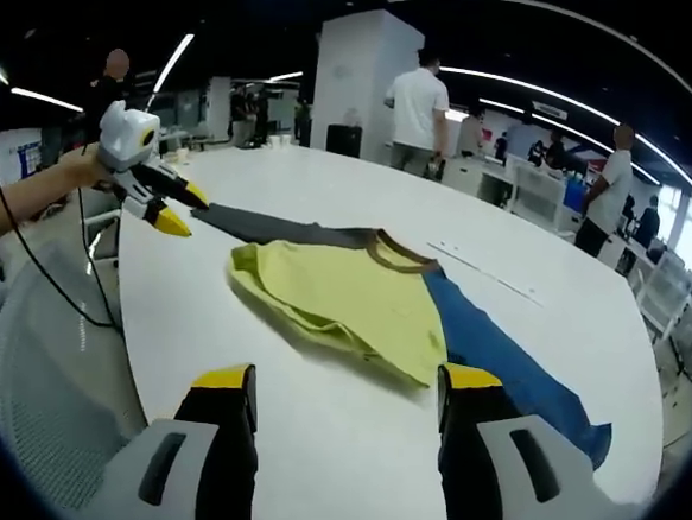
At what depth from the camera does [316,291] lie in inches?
13.76

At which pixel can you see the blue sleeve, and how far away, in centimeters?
(506, 357), 26.2 centimeters

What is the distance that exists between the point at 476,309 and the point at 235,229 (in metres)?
0.476

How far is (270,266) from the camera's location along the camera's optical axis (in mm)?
351

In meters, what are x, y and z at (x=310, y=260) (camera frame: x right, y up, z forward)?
(-0.060, -0.001, 0.418)

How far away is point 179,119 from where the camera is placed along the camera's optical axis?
4.226 metres

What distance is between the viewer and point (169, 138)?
12.447 feet

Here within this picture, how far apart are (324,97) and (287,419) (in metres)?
3.530

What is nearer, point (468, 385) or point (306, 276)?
point (468, 385)

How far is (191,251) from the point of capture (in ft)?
1.356

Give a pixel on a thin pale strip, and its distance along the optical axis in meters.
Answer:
(482, 273), 0.448 meters

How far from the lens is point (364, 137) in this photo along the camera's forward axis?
2707 mm

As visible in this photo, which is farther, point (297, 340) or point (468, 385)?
point (297, 340)

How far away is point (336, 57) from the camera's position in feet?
8.100

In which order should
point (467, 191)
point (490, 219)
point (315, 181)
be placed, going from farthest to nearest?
point (467, 191) → point (315, 181) → point (490, 219)

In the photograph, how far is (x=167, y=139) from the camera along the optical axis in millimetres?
3781

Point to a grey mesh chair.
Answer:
(37, 354)

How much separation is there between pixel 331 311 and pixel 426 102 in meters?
2.056

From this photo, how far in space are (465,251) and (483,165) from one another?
7.269 feet

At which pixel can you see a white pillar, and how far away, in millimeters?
[354,86], 2507 millimeters

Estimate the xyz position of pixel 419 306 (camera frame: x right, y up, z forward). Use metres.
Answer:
(0.105, -0.067, 0.346)
